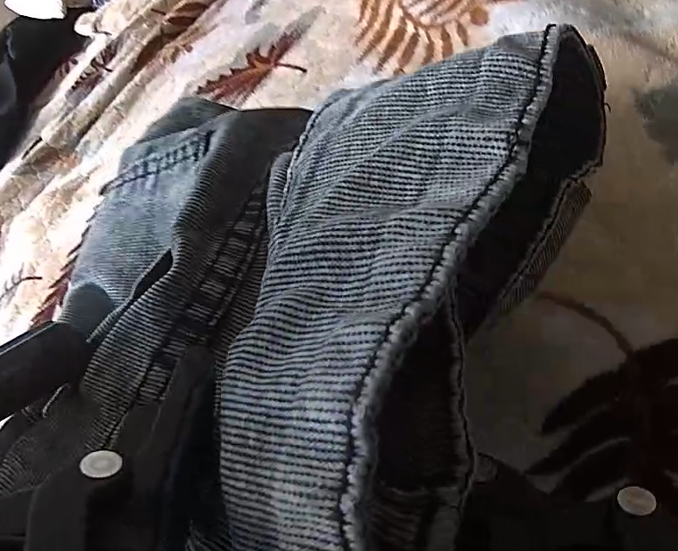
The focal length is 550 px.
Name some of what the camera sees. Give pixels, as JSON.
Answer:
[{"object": "pants", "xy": [360, 213]}]

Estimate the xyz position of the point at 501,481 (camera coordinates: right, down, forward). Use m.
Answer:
(0.027, 0.034, 0.084)

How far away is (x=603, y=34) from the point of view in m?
0.200

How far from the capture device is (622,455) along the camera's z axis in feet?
0.449

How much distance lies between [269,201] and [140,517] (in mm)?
97

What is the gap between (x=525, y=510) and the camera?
76mm

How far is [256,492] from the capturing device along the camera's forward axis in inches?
3.44

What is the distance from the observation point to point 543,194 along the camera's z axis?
118mm

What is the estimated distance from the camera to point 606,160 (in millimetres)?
183

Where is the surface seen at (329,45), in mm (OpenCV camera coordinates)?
(-5, -159, 357)

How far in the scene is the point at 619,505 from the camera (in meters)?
0.074

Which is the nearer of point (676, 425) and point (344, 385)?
point (344, 385)

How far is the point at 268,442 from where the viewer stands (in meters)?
0.088

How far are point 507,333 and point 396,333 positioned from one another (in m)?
0.108

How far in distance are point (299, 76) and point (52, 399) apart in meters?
0.275

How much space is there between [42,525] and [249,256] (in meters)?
0.097

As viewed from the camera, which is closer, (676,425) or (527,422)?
(676,425)

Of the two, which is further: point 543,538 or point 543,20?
point 543,20
